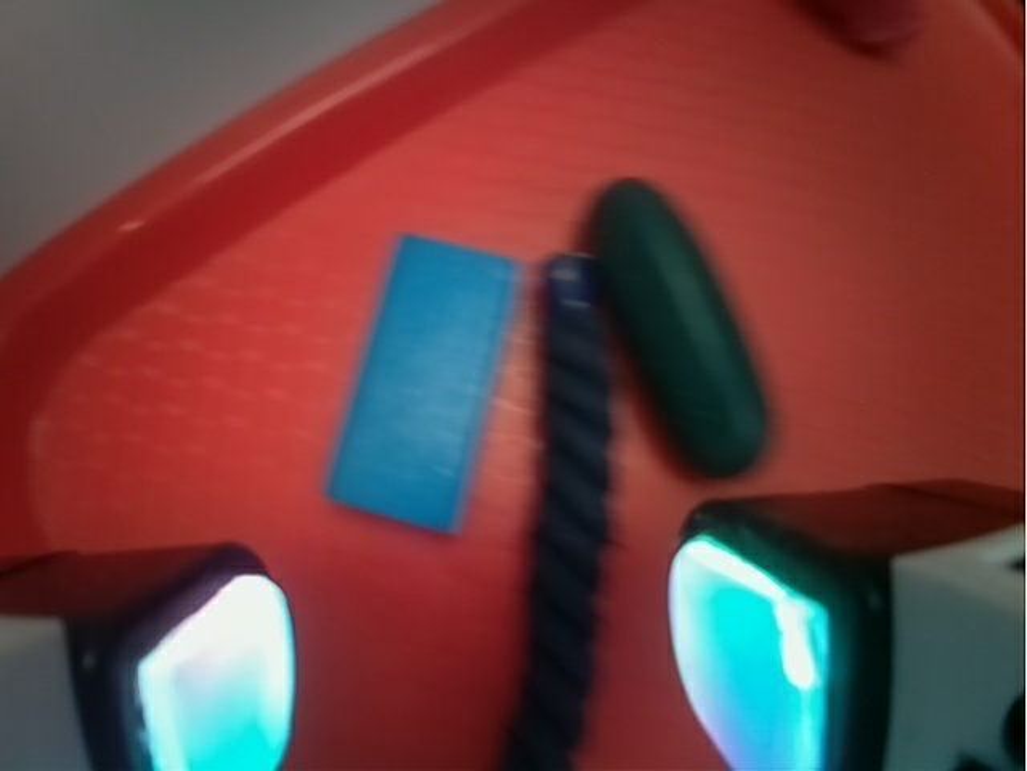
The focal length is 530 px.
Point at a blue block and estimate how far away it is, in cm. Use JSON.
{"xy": [426, 381], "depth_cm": 11.5}
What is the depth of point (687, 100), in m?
0.14
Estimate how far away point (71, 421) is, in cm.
12.1
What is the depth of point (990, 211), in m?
0.14
